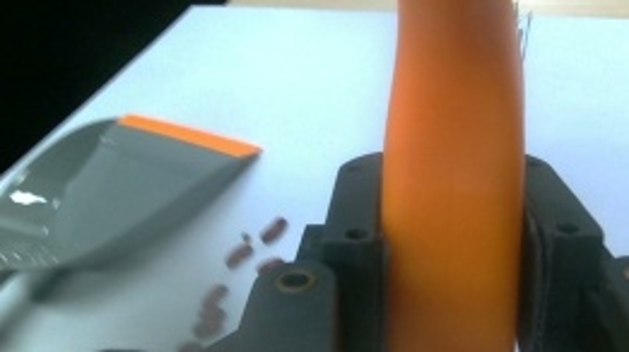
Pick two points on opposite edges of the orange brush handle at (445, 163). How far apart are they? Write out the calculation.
Actual size ≈ 2.1 cm
Opposite edges: (383, 164), (520, 163)
Size in pixels = √((520 - 383)² + (164 - 163)²) = 137 px
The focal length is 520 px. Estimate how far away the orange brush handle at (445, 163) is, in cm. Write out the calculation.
Distance = focal length · actual size / size in pixels = 520 · 2.1 / 137 = 8.0 cm
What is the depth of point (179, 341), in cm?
27.5
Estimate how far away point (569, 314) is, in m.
0.08
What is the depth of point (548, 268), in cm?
7.5
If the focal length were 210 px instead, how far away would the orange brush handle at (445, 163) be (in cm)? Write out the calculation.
Distance = focal length · actual size / size in pixels = 210 · 2.1 / 137 = 3.2 cm
